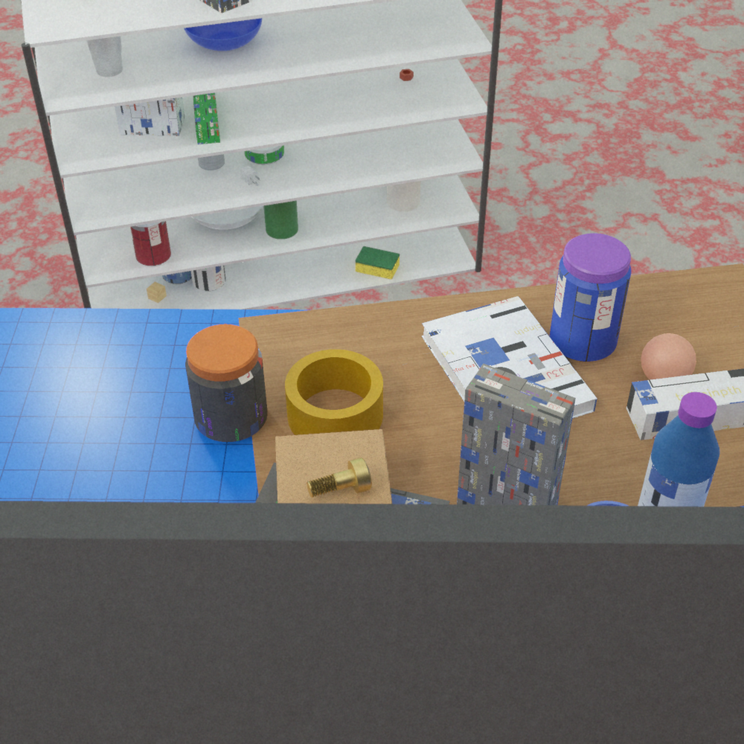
how much deeper in the frame is the spot at pixel 350,300 than the jar seen at 226,382

142 cm

Can you tell how far the spot at pixel 433,565 is from the camera?

49 cm

Along the viewing direction, how far away is the box seen at 512,440?

98 cm

